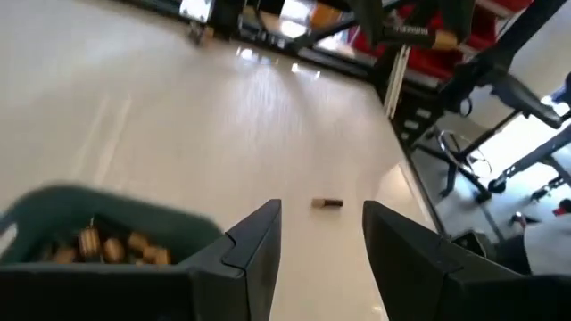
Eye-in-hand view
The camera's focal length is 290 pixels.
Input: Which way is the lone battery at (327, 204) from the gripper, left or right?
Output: right
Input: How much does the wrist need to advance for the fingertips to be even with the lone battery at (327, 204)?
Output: About 25.2 cm, forward only.
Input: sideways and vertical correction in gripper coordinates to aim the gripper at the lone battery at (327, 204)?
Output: Go 4.3 cm to the right and 13.0 cm down.
